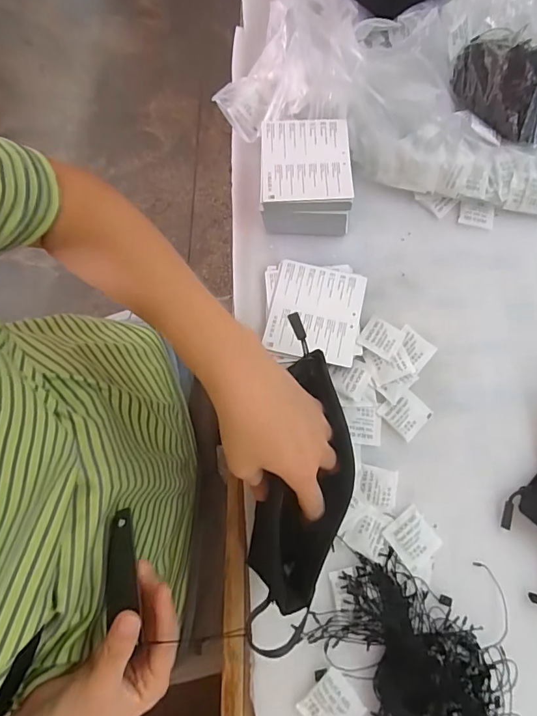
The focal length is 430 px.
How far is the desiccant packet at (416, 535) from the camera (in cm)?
38.3
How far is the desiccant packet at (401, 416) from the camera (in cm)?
41.5
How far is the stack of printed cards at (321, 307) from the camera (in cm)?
44.3
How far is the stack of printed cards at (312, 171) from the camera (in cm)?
46.5
